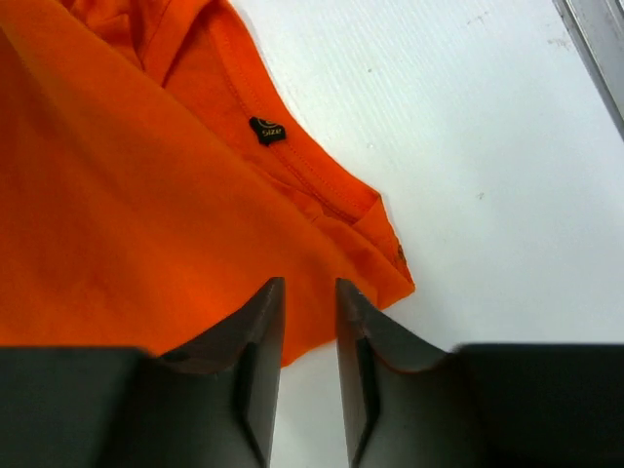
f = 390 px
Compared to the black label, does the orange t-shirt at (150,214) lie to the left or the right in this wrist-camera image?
Left
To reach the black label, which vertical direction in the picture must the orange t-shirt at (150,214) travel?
Up
